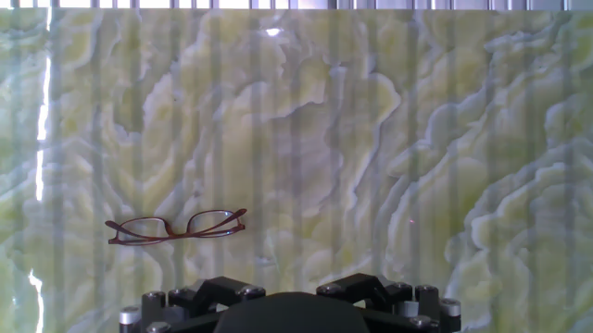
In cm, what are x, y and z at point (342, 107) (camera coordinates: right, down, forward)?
(4.4, -5.6, 42.6)

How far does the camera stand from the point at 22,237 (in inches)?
16.57

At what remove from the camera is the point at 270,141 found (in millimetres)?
426

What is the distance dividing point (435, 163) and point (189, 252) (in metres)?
0.266

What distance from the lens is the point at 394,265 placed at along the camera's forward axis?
428mm

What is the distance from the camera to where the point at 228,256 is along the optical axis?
425mm

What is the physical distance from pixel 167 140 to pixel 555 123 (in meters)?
0.396

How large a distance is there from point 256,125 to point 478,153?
229mm

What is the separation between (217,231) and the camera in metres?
0.425

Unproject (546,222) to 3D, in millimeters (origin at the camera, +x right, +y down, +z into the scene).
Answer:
(253, 61, 430)

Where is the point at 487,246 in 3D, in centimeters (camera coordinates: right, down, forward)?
(19.3, 8.6, 43.0)

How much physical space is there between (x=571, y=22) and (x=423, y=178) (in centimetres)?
22.0

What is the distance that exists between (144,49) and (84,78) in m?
0.066

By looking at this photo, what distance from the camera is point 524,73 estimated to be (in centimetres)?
43.0

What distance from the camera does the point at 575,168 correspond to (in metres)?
0.431

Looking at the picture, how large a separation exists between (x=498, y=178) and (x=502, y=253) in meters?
0.078

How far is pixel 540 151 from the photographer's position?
43.0cm

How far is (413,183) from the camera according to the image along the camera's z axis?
42.8 centimetres
